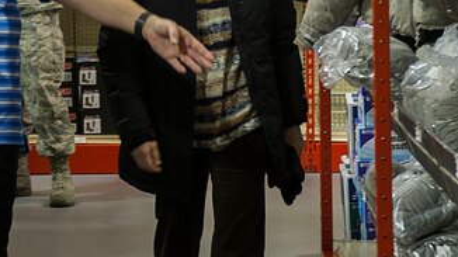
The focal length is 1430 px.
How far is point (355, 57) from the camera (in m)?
4.418
